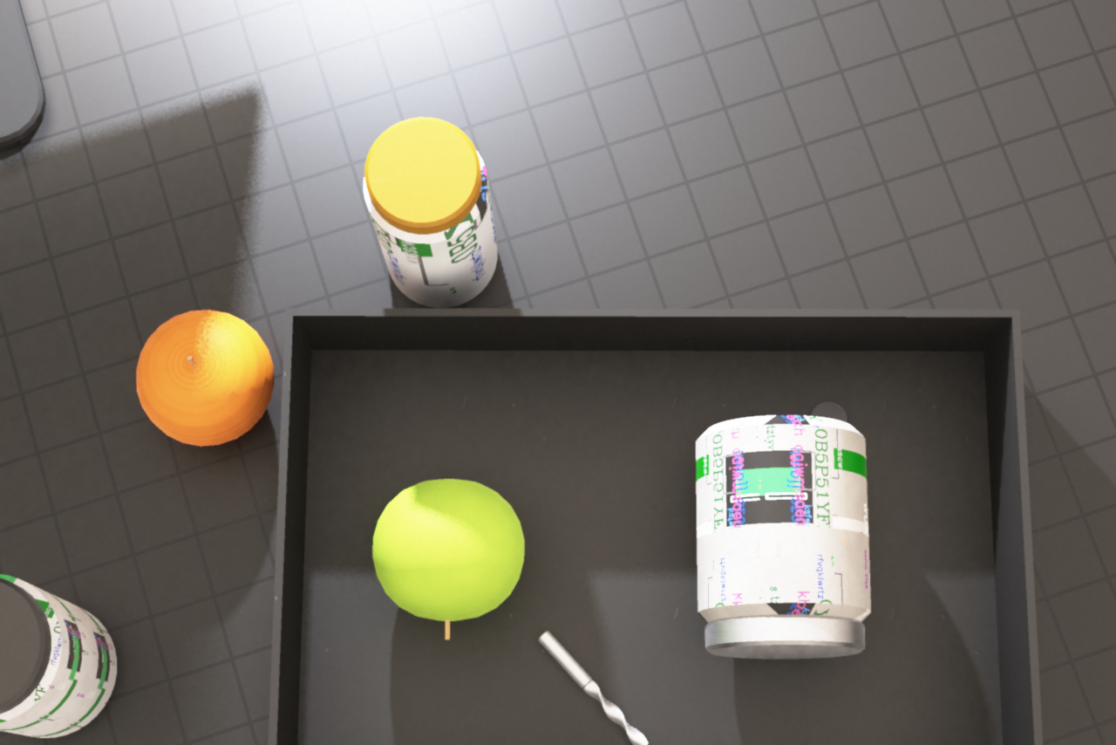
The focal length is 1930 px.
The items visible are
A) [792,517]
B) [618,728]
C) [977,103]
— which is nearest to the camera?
[792,517]

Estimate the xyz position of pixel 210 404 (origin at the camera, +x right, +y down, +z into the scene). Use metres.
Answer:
(-0.181, 0.017, 1.006)

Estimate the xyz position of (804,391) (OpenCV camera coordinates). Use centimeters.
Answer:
(13.5, 1.0, 106.4)

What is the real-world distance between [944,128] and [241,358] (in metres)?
0.418

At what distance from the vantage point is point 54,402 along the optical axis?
3.511ft

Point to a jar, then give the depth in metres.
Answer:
[432,211], 0.942 metres

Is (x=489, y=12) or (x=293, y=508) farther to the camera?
(x=489, y=12)

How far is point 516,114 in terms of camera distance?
110.7 centimetres

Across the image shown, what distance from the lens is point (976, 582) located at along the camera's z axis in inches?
40.87

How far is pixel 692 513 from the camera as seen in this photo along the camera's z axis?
1049 mm

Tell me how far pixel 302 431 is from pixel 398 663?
0.134m

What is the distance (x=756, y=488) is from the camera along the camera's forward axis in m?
0.966

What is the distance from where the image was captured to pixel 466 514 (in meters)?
0.974

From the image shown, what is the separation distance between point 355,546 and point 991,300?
1.238 feet

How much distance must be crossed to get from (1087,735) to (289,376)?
1.509ft

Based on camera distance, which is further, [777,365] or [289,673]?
[777,365]

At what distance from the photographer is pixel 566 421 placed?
106.1 cm

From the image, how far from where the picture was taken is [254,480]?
1059mm
